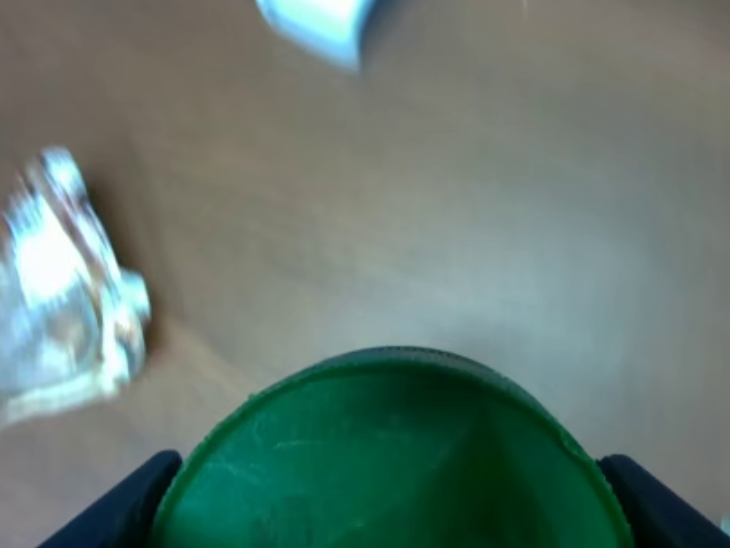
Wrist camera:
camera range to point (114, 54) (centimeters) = 45.7
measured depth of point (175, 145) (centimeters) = 43.6
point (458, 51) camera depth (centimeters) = 41.6
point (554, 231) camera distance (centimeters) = 38.3
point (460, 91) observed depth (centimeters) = 41.0
